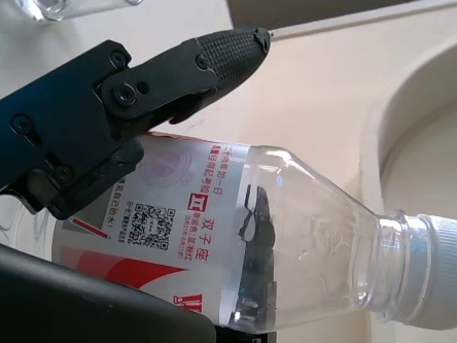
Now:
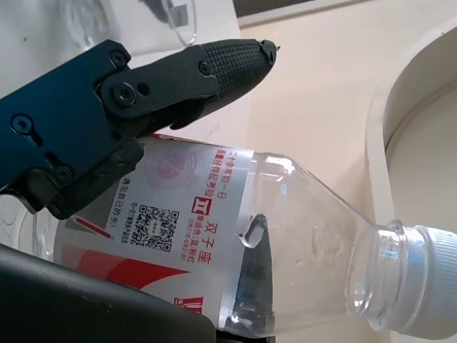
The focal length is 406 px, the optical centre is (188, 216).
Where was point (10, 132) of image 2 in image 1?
on the gripper
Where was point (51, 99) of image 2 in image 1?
on the gripper
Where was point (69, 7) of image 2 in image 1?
out of view
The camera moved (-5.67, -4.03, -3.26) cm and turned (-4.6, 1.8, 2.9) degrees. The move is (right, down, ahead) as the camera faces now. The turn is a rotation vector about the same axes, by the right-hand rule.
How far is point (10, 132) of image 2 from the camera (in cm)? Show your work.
Same point in image 1: it moves with the camera, so can't triangulate
Estimated depth ≈ 7.7 cm
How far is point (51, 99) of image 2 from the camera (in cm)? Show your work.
Same point in image 1: it moves with the camera, so can't triangulate
Estimated depth ≈ 8.1 cm
